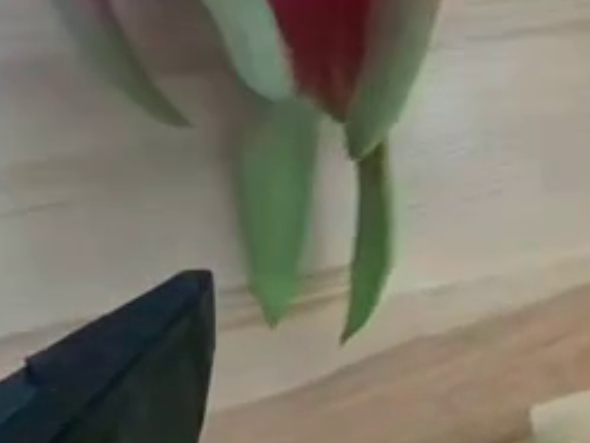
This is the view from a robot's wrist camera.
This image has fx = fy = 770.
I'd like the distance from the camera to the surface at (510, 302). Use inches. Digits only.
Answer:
8.7
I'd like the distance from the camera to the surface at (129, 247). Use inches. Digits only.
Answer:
7.5
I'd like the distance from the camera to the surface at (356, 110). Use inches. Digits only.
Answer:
5.7
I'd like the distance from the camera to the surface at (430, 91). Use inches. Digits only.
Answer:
7.9
